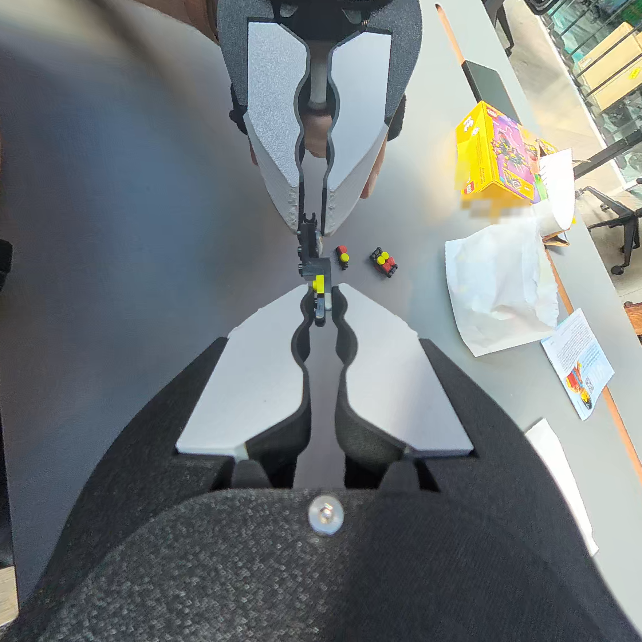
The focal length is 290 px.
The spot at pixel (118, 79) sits 22.7cm from the camera.
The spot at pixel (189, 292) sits 21.1cm from the camera.
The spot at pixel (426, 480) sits 6.1cm from the camera.
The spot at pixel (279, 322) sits 10.1cm from the camera.
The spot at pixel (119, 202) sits 20.6cm from the camera.
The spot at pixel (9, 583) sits 63.3cm from the camera.
